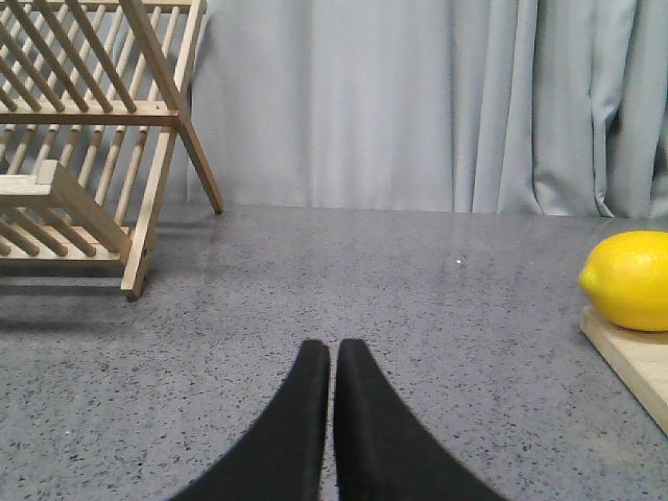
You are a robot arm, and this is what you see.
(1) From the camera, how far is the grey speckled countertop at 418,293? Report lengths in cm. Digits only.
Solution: 44.1
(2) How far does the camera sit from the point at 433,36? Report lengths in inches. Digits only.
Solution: 25.5
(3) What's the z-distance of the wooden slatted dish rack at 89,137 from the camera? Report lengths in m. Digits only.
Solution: 0.550
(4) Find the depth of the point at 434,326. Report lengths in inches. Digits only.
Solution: 15.1
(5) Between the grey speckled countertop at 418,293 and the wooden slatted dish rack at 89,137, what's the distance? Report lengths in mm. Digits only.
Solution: 381
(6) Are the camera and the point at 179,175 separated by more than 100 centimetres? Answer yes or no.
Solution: no
